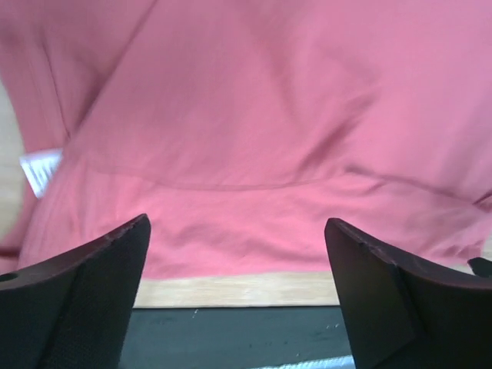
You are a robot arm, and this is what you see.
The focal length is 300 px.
### Would a 10 inches advance of the gripper push its fingertips past the spot where they're even with the pink t-shirt near 243,122? Return a boolean.
True

### Is the white care label near 40,164 to the right of the parallel jaws? Return a boolean.
False

### To get to the pink t-shirt near 243,122, must the white care label near 40,164 move right or left in the picture?
Right.

